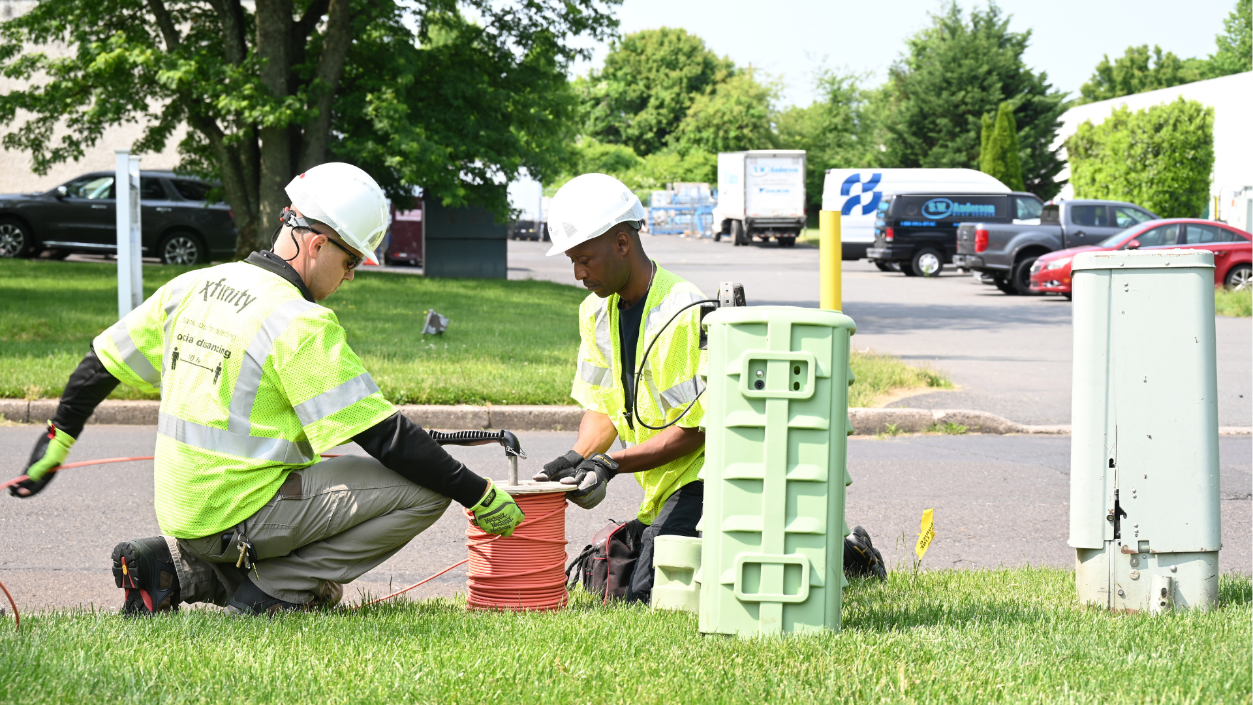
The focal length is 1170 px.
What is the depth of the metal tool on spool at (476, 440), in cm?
397.9
